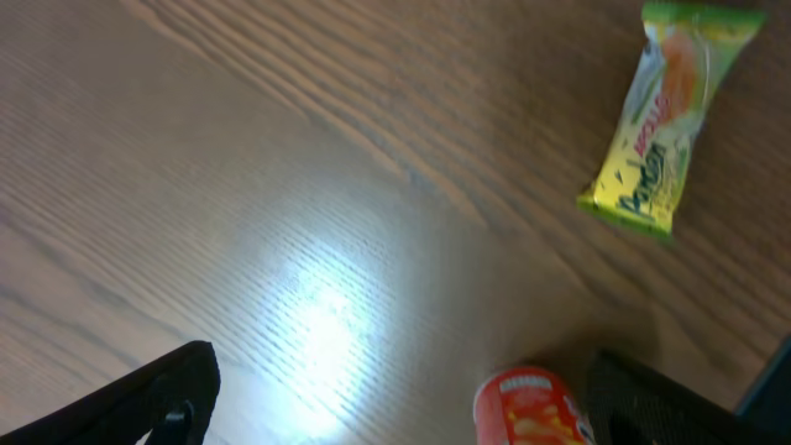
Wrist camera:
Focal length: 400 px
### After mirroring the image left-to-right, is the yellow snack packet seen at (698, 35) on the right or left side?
left

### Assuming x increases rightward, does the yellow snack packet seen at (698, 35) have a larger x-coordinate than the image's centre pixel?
yes

